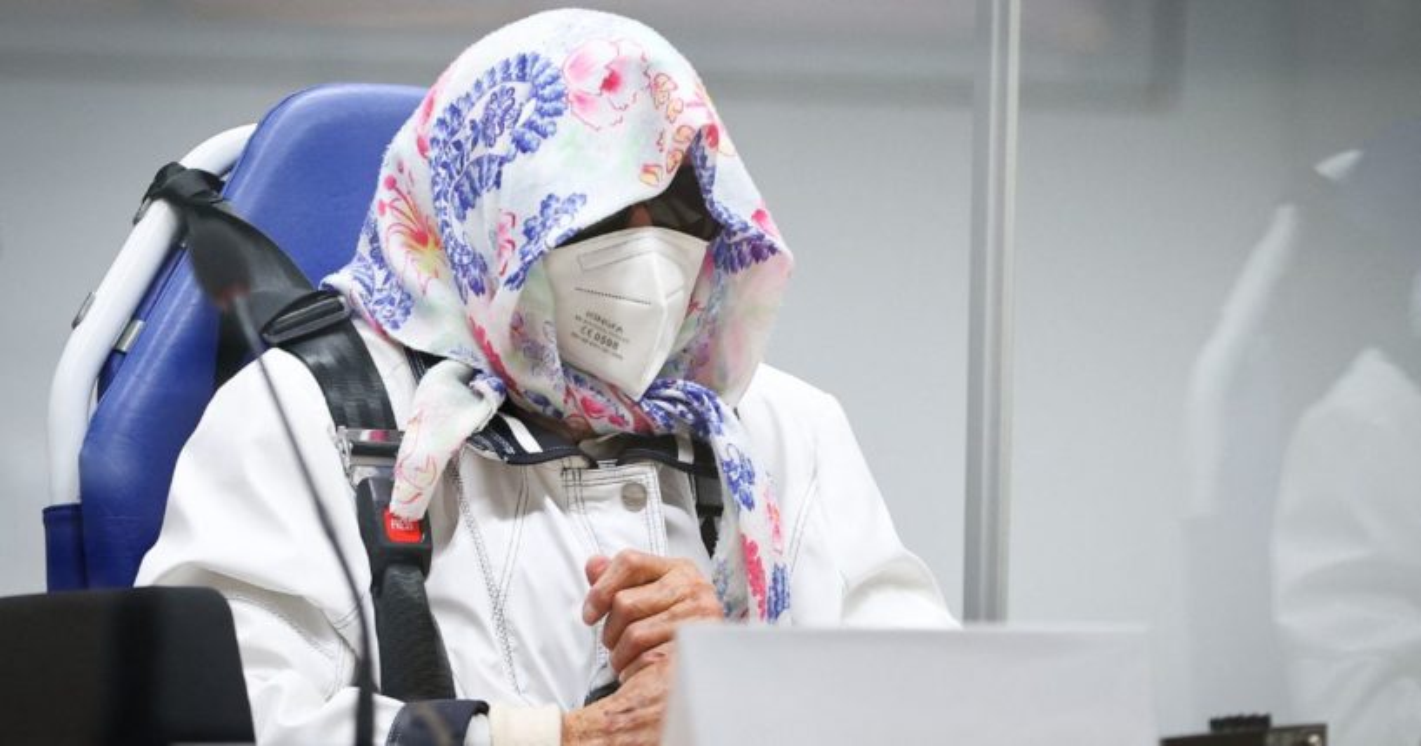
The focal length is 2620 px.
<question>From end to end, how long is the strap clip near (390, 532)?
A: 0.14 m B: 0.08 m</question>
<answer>B</answer>
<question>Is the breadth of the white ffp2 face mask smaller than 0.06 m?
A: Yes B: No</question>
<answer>B</answer>
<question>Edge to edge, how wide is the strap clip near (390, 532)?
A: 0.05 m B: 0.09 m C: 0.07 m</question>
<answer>A</answer>
